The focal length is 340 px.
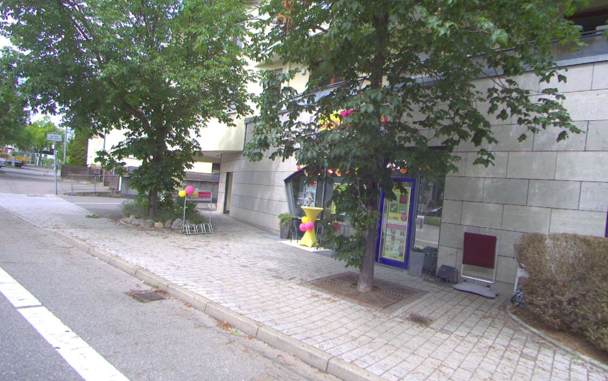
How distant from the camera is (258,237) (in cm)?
1100

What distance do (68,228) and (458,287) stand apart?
9.99 m

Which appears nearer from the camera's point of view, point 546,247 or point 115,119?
point 546,247

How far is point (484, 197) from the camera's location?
23.1 feet

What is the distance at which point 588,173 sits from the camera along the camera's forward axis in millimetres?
5956

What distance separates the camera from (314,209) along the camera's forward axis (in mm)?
9982

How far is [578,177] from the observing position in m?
6.04

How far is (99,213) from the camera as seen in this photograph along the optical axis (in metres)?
13.4

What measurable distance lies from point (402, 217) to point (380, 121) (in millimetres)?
4961

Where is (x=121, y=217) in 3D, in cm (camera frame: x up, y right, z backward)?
(-96, -671, -1289)

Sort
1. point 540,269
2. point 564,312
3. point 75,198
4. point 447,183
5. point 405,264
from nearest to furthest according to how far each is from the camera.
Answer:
point 564,312 → point 540,269 → point 447,183 → point 405,264 → point 75,198

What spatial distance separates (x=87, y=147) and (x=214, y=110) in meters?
42.5

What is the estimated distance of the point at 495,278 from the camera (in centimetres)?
670

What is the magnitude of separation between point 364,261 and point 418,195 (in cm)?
282

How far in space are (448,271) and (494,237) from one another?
45.1 inches

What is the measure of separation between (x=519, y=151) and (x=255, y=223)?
9.39 m

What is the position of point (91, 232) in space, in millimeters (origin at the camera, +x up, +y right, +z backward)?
(-1053, -5497, -9059)

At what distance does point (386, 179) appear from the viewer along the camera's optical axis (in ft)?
18.7

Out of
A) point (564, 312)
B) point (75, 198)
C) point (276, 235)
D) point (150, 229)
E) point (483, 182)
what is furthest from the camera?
point (75, 198)

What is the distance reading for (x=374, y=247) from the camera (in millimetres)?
6201

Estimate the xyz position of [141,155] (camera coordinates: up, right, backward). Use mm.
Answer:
(1085, -5230, -11364)

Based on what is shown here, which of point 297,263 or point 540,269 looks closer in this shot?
point 540,269

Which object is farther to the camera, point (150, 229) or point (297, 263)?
point (150, 229)
